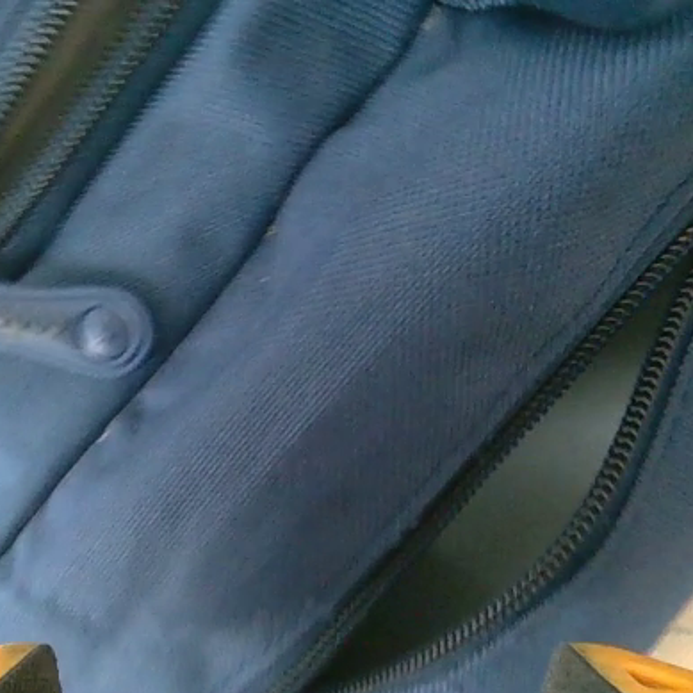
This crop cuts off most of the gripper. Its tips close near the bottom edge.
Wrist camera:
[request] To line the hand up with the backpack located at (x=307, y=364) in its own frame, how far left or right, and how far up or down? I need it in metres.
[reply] left 0.001, up 0.035
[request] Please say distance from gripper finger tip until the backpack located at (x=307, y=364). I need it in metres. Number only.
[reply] 0.047
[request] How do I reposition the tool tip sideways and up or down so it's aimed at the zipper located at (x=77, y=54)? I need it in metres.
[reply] left 0.037, up 0.078
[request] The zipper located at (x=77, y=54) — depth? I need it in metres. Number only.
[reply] 0.109
